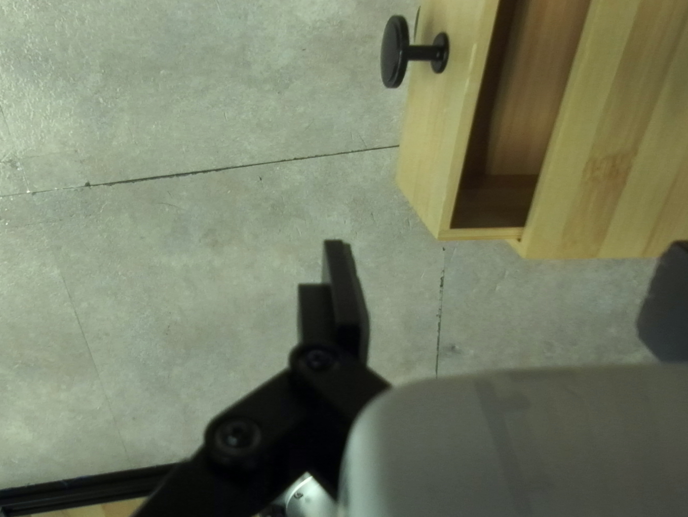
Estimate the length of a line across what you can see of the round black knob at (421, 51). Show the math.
True size ≈ 3.0 cm
Edges: (380, 51), (449, 51)
Size in the image = 449 - 380 = 69 px
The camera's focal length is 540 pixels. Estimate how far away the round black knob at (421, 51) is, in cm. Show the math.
Depth = focal length · true size / size in the image = 540 · 3.0 / 69 = 23.5 cm
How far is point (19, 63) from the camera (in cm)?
33.9
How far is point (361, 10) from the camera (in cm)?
34.4
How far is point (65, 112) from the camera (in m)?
0.36
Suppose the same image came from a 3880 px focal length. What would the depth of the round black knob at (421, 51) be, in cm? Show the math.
Depth = focal length · true size / size in the image = 3880 · 3.0 / 69 = 168.7 cm
